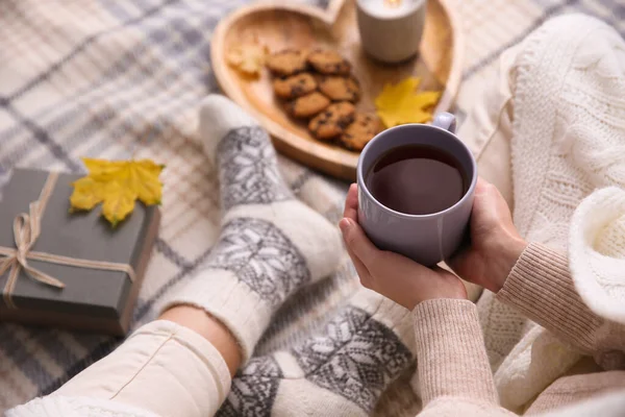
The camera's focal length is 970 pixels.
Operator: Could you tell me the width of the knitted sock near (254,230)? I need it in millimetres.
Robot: Roughly 117 millimetres.
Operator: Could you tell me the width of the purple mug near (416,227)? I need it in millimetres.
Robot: Roughly 88 millimetres.
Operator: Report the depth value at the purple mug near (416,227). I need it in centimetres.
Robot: Close to 72.7 centimetres.
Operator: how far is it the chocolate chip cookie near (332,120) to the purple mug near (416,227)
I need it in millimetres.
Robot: They're about 370 millimetres apart.
